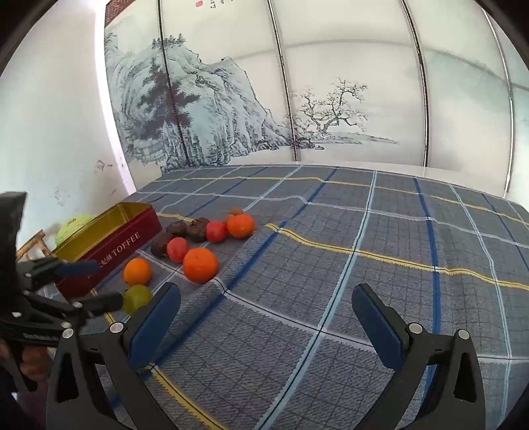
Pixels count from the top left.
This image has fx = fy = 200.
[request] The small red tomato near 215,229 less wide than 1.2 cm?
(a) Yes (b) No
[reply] (b) No
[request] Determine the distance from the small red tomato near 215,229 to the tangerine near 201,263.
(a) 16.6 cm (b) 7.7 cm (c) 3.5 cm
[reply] (b) 7.7 cm
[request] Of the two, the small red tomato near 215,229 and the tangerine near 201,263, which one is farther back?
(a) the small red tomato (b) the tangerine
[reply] (a) the small red tomato
